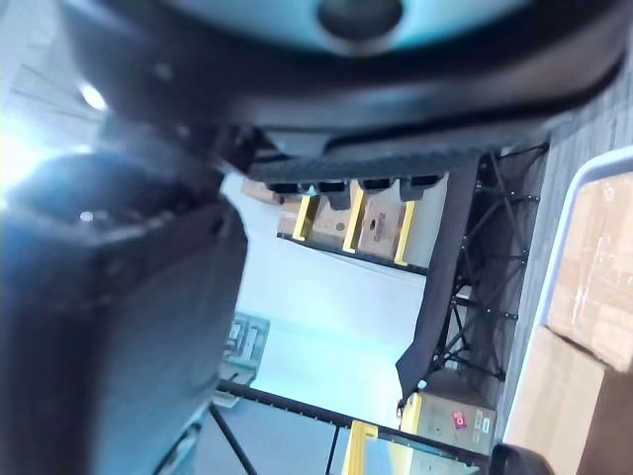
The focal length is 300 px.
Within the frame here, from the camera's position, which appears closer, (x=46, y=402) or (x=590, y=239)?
(x=46, y=402)

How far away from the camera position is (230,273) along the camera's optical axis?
0.223 feet

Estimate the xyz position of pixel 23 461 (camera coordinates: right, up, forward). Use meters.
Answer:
(-0.046, -0.033, 0.043)

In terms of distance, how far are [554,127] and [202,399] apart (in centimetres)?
9.3

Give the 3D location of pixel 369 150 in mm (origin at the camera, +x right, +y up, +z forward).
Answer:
(10, 20, 63)

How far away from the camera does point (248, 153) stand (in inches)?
2.49

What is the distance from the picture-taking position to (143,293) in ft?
0.162

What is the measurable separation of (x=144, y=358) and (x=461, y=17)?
7.4 centimetres

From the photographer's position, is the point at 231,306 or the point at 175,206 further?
the point at 231,306

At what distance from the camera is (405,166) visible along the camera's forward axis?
6.9 cm

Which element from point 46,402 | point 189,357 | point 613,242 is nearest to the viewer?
point 46,402

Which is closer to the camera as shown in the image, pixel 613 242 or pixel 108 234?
pixel 108 234

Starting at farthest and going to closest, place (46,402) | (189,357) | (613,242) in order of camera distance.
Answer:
1. (613,242)
2. (189,357)
3. (46,402)

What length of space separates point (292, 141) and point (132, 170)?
0.029 meters

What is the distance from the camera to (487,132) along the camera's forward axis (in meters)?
0.056

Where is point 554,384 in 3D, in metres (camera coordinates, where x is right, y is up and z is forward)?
(0.287, -0.174, 0.368)

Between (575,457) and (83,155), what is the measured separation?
0.461m

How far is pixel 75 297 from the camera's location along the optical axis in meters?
0.041

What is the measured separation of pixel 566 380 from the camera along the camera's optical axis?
0.349 metres

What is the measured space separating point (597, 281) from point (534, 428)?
0.664 feet

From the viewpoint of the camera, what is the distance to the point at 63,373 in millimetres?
43

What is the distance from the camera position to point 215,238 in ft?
0.198
